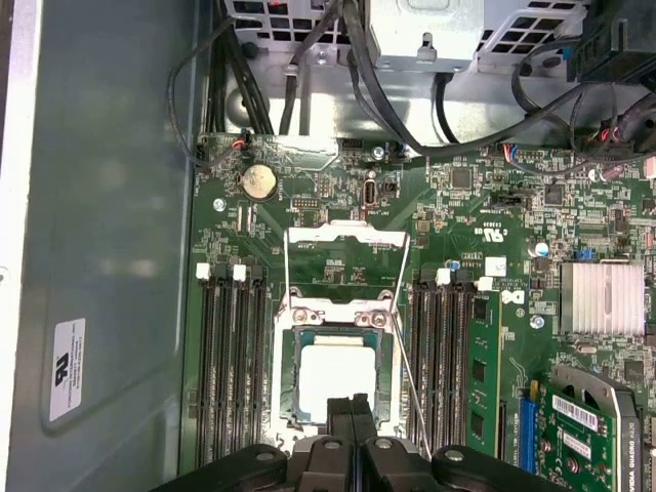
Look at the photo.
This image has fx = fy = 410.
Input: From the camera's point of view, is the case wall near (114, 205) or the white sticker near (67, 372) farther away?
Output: the case wall
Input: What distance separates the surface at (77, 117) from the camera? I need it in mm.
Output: around 130 millimeters
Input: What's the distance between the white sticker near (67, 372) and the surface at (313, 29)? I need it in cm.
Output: around 21.7 centimeters
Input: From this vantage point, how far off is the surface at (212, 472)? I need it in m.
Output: around 0.093 meters
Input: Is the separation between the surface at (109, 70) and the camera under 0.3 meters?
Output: yes
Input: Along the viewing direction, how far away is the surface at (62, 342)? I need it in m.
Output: around 0.127 meters
